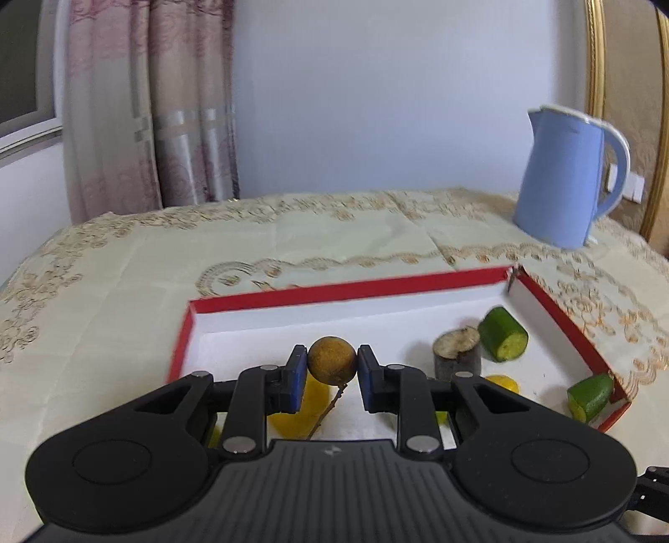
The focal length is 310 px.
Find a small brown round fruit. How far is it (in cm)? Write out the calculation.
Pixel: (333, 360)
Edge pixels: (328, 385), (335, 336)
Size in pixels = √((335 - 328)² + (385 - 336)²) = 49 px
True size ≈ 2.3 cm
Distance = focal length · true size / size in pixels = 310 · 2.3 / 49 = 14.6 cm
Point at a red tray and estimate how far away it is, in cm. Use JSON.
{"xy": [347, 289], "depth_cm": 26.3}
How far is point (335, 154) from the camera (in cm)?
109.2
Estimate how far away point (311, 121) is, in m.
1.047
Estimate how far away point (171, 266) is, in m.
0.347
